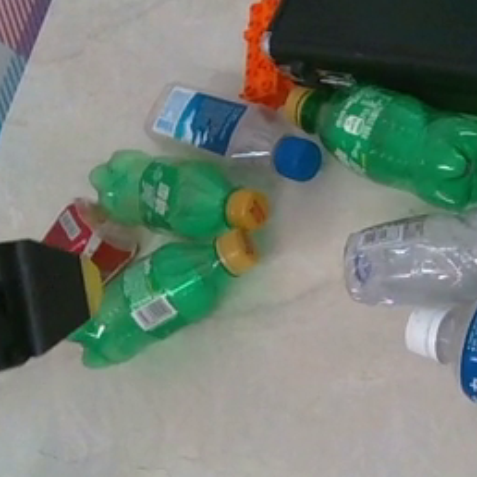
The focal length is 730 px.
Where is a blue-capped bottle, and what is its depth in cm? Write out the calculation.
Pixel: (239, 132)
Opposite edges: (230, 160), (245, 103)
Size in pixels = sqrt((245 - 230)^2 + (160 - 103)^2) = 59 px
True size: about 4.4 cm
Distance = focal length * true size / size in pixels = 730 * 4.4 / 59 = 54.4 cm
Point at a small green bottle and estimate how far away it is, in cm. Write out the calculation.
Pixel: (185, 200)
Opposite edges: (172, 234), (184, 161)
Size in pixels = sqrt((184 - 172)^2 + (234 - 161)^2) = 74 px
True size: about 5.5 cm
Distance = focal length * true size / size in pixels = 730 * 5.5 / 74 = 54.3 cm
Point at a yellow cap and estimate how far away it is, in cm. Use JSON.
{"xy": [235, 246], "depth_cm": 50.7}
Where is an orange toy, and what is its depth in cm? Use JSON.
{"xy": [267, 89], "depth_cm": 57.1}
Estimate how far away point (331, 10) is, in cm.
50.0
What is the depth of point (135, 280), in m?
0.520
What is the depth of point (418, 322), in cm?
41.5
